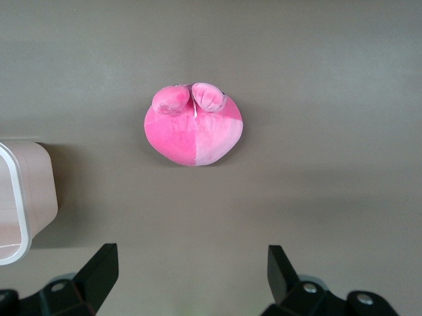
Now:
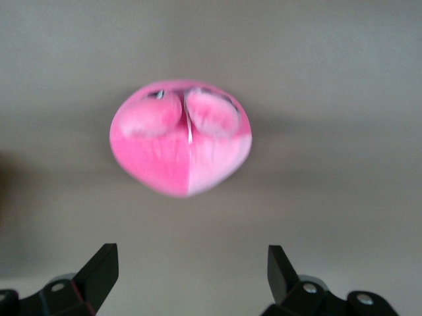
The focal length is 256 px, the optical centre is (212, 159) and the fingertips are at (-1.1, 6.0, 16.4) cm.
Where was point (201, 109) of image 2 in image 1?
[200, 91]
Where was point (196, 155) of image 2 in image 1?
[200, 125]
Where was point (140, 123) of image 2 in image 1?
[164, 100]
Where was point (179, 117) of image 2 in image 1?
[188, 99]
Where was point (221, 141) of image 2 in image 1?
[217, 118]
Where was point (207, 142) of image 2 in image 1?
[207, 117]
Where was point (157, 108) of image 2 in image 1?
[174, 90]
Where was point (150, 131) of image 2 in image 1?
[170, 106]
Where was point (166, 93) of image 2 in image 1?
[180, 85]
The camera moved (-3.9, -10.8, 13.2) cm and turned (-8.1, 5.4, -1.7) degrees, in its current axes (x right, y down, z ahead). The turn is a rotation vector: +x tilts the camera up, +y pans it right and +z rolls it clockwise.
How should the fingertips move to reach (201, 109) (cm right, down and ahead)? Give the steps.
Match in image 1: (200, 91)
Lens distortion: small
With the camera's turn undone = (200, 91) rotated by (8.1, -5.4, 1.7) degrees = (177, 49)
Disparity in y = 49 - 109 = -60 px
Pixels from centre = 49 - 159 = -110 px
Depth = (focal length × move down - pixels from centre × move ahead) / disparity = (256 × (-10.8) - (-110) × 13.2) / (-60) = (-2764.8 - (-1452)) / (-60) = -1312.8 / (-60) = 21.9 cm
Right of the camera = (x - centre x) × depth / focal length = (201 - 212) × 21.9 / 256 = -0.9 cm
Down from the camera = (y - centre y) × depth / focal length = (109 - 159) × 21.9 / 256 = -4.3 cm
From the fingertips = (right, down, depth) - fingertips = (-0.9, -4.3, 21.9) - (-1.1, 6.0, 16.4) = (0.2, -10.3, 5.5) cm
Between the fingers? no
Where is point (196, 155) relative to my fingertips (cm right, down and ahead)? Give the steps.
Match in image 1: (200, 125)
Lens distortion: small
With the camera's turn undone = (200, 125) rotated by (8.1, -5.4, 1.7) degrees = (176, 86)
Disparity in y = 86 - 155 = -69 px
Pixels from centre = 86 - 159 = -73 px
Depth = (focal length × move down - pixels from centre × move ahead) / disparity = (256 × (-10.8) - (-73) × 13.2) / (-69) = (-2764.8 - (-963.6)) / (-69) = -1801.2 / (-69) = 26.1 cm
Right of the camera = (x - centre x) × depth / focal length = (196 - 212) × 26.1 / 256 = -1.6 cm
Down from the camera = (y - centre y) × depth / focal length = (155 - 159) × 26.1 / 256 = -0.4 cm
From the fingertips = (right, down, depth) - fingertips = (-1.6, -0.4, 26.1) - (-1.1, 6.0, 16.4) = (-0.5, -6.4, 9.7) cm
Between the fingers? no
